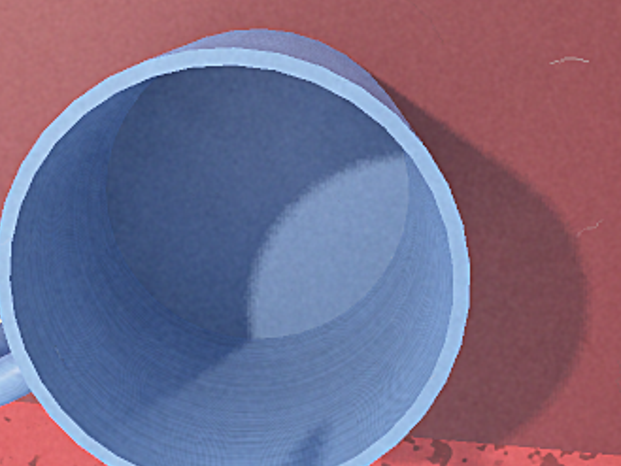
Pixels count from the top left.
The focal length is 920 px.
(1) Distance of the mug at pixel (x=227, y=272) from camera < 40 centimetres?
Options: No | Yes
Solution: Yes
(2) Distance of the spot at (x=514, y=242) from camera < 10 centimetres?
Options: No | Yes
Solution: No
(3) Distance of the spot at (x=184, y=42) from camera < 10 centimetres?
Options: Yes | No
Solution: No
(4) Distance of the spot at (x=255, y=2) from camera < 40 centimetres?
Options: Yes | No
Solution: Yes
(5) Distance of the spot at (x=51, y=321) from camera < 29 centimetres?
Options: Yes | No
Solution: Yes
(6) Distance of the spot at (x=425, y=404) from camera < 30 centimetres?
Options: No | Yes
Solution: Yes
